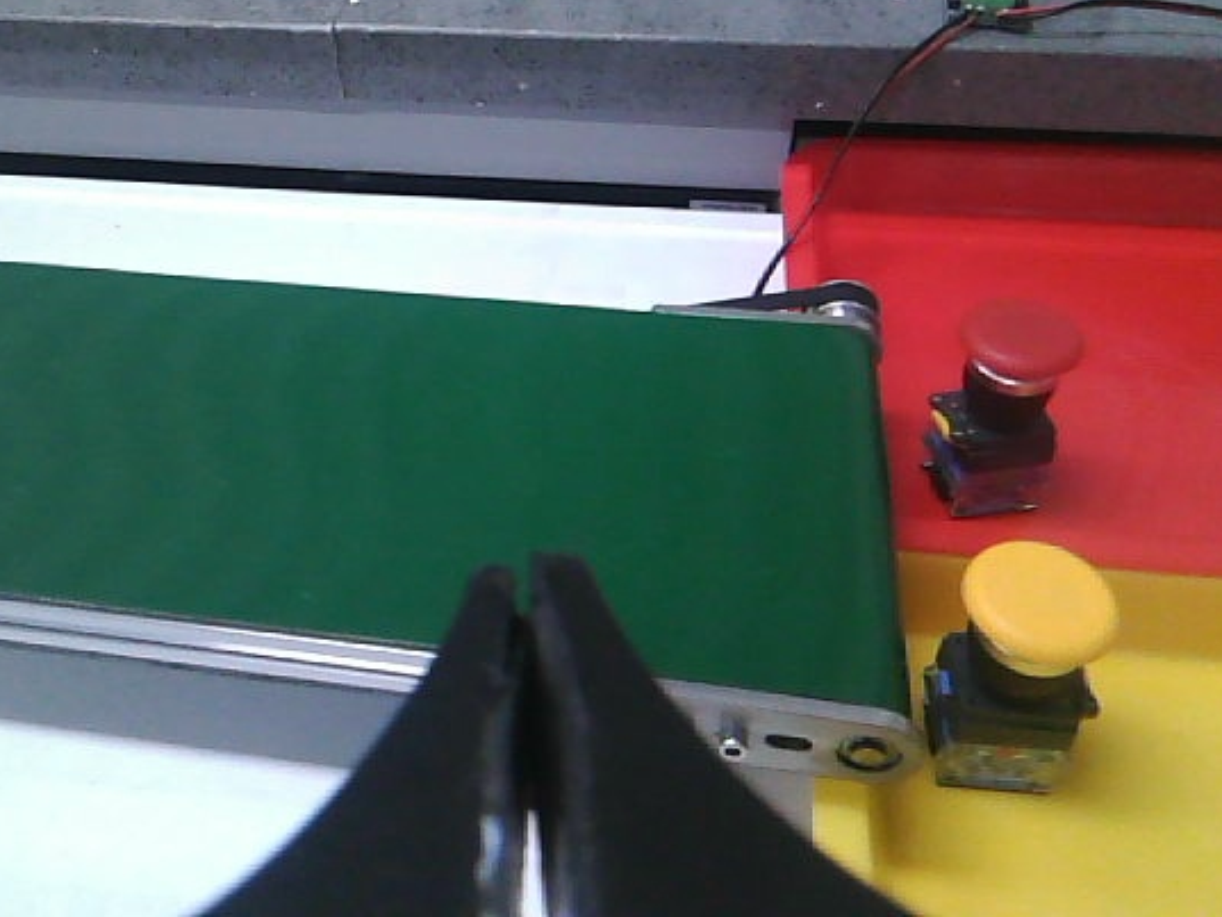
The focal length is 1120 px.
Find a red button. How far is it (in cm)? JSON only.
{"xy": [1027, 342], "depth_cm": 36.7}
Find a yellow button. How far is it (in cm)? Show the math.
Pixel: (1047, 615)
Edge pixels: (1001, 545), (1081, 666)
Span in the image = √((1081 - 1001)² + (666 - 545)²) = 145 px
Physical span ≈ 3.6 cm
Depth = focal length · physical span / span in the image = 1120 · 3.6 / 145 = 27.8 cm
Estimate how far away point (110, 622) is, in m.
0.316
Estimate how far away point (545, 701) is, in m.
0.088
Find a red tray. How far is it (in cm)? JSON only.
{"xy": [1118, 235], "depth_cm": 53.0}
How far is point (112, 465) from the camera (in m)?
0.356
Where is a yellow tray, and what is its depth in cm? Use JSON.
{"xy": [1143, 831], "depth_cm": 32.1}
